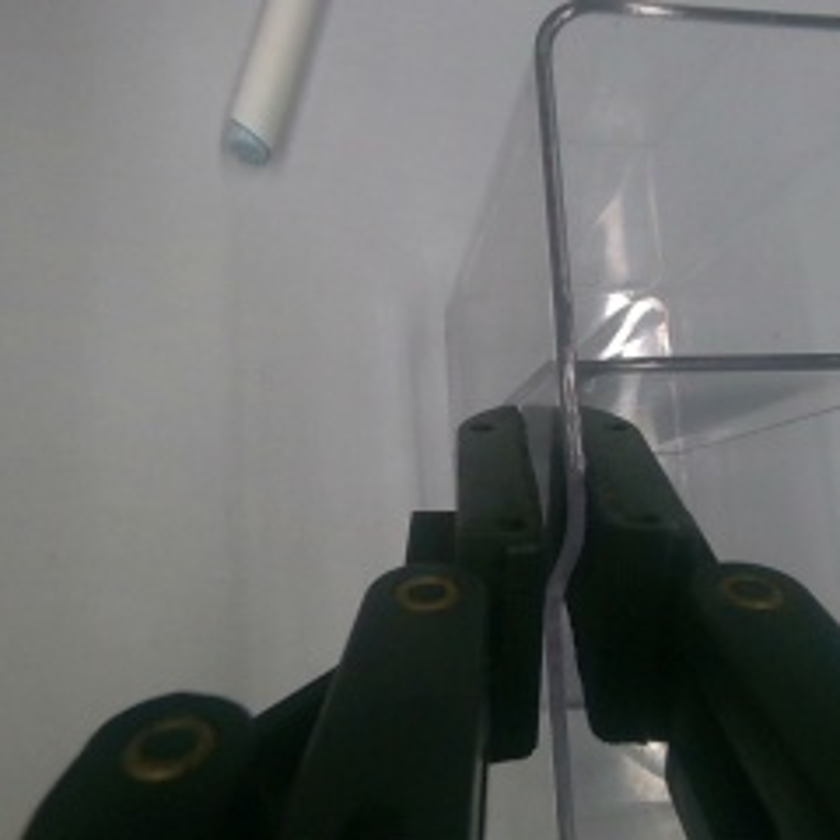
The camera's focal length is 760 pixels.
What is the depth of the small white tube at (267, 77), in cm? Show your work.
Real span ≈ 1.4 cm
Edge pixels: (243, 70), (297, 86)
Span in pixels = √((297 - 243)² + (86 - 70)²) = 56 px
Depth = focal length × real span / span in pixels = 760 × 1.4 / 56 = 19.0 cm
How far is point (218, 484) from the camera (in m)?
0.19
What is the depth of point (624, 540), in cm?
6.6
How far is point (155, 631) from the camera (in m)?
0.18
